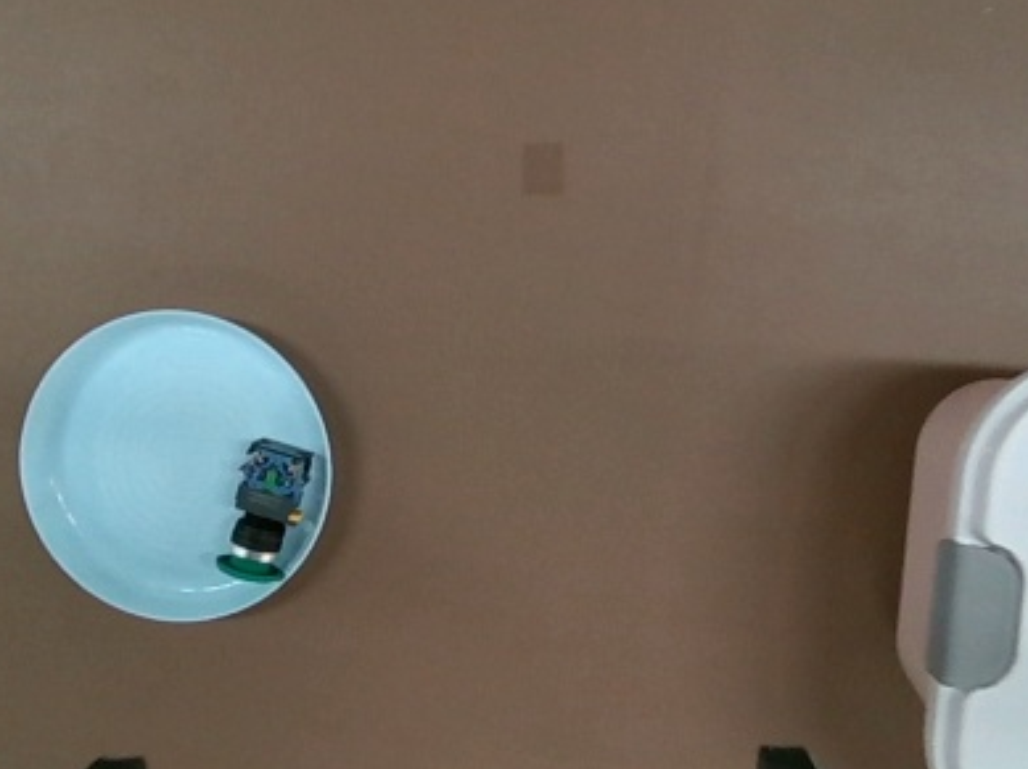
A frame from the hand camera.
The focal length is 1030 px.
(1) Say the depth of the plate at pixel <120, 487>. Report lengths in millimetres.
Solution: 615
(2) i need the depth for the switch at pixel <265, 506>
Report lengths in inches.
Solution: 23.0
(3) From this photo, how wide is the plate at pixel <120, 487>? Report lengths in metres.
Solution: 0.186
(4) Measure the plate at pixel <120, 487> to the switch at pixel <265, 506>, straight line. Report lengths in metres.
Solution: 0.101
